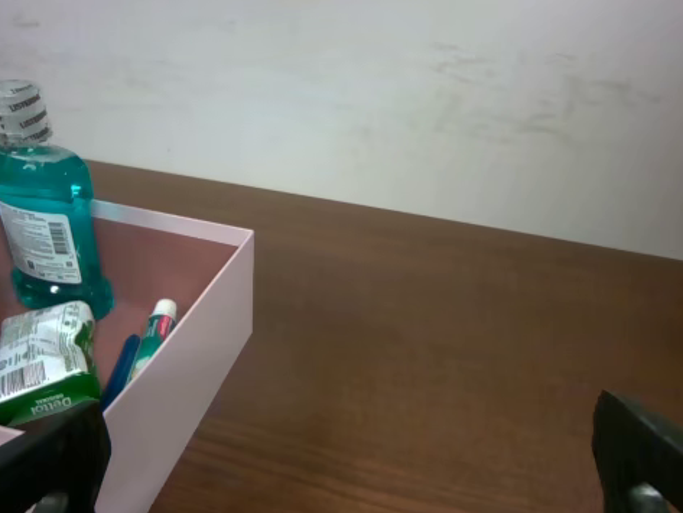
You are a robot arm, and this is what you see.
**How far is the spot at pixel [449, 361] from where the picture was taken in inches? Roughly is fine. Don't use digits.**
Fifteen inches

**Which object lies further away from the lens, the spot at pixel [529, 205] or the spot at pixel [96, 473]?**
The spot at pixel [529, 205]

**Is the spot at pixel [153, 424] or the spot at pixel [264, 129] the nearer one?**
The spot at pixel [153, 424]

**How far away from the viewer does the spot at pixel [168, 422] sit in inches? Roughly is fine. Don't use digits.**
Ten inches

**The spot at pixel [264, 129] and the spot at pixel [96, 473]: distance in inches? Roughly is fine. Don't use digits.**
Twenty-two inches

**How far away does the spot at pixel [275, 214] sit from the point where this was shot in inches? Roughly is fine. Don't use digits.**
Twenty-three inches

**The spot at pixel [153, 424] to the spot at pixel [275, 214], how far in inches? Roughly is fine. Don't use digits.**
Fifteen inches

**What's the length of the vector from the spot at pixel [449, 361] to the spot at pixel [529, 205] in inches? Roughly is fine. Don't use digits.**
Twelve inches

